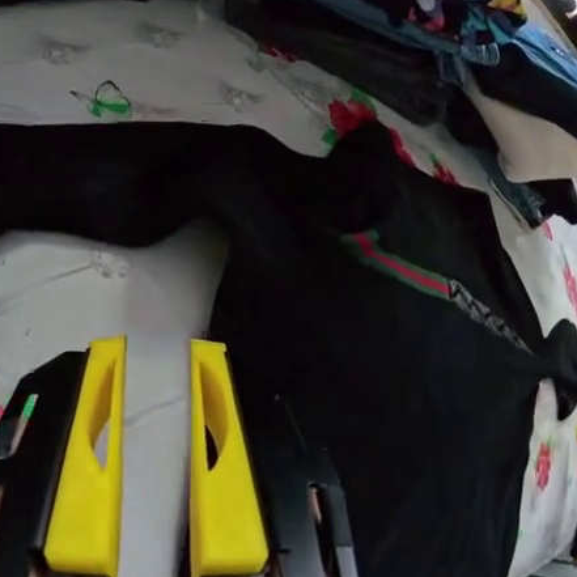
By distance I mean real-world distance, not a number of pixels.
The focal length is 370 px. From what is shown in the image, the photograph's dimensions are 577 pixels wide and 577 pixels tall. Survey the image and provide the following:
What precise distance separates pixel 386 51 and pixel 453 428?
0.541 metres

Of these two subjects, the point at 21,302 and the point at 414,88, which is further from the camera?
the point at 414,88

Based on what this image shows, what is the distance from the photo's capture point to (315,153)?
0.453m

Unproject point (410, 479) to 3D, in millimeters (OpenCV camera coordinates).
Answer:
(141, 191, 358)

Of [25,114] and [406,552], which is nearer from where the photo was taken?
[25,114]

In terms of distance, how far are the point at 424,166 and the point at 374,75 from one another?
0.536 ft

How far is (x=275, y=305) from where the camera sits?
12.42 inches

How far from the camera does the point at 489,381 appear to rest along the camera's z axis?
1.602 feet

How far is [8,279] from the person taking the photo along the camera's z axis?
22.0 cm

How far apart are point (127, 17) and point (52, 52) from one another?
129 mm

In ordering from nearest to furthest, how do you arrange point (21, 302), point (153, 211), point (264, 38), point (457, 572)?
point (21, 302) → point (153, 211) → point (457, 572) → point (264, 38)

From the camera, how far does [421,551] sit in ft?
1.158

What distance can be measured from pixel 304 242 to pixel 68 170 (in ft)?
0.707

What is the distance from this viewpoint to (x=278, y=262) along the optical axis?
0.318m

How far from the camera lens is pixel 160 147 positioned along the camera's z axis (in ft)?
0.994

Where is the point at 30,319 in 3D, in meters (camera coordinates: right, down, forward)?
(-0.186, 0.019, 0.222)

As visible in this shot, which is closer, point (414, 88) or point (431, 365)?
point (431, 365)

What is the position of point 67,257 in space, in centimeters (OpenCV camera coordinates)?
(-16.9, -2.9, 25.2)

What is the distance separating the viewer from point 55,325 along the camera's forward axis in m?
0.231

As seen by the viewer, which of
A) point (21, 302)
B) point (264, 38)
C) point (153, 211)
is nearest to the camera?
point (21, 302)

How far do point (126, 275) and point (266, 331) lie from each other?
12.5cm

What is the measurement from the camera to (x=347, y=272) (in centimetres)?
37.9

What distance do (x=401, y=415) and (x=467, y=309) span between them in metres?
0.225
